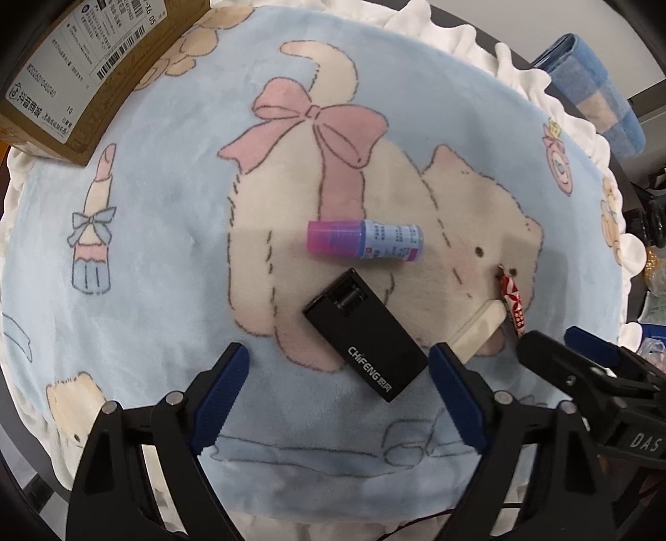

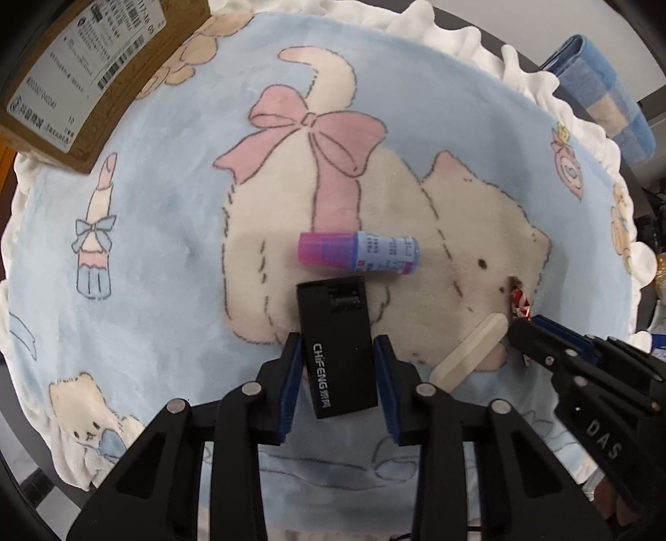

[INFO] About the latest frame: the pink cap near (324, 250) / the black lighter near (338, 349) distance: 45mm
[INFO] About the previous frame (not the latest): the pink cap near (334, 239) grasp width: 16mm
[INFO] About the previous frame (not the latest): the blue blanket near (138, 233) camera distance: 108mm
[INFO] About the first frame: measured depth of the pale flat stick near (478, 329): 132mm
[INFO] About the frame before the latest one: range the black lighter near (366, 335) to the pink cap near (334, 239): 48mm
